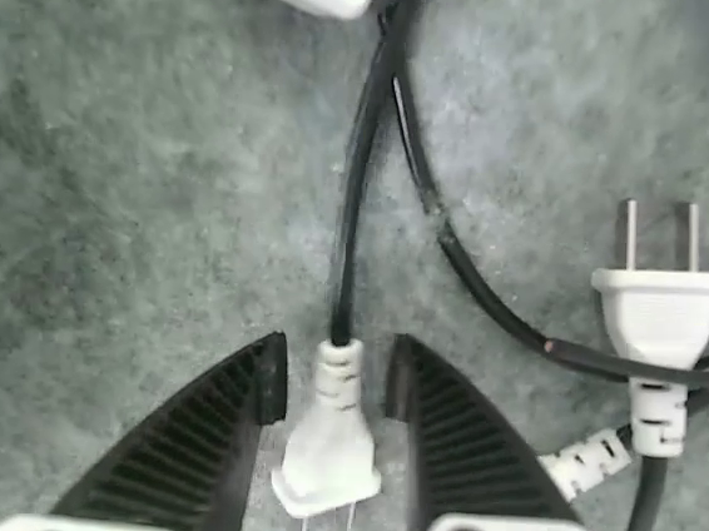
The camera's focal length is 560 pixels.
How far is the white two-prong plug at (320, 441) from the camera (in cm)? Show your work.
Actual size ≈ 2.2 cm
Endpoints: (284, 447), (371, 435)
Size in the image = √((371 - 284)² + (447 - 435)²) = 88 px
Distance = focal length × actual size / size in the image = 560 × 2.2 / 88 = 14.0 cm
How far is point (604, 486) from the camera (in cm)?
14.4
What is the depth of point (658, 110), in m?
0.12
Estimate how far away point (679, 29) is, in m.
0.11
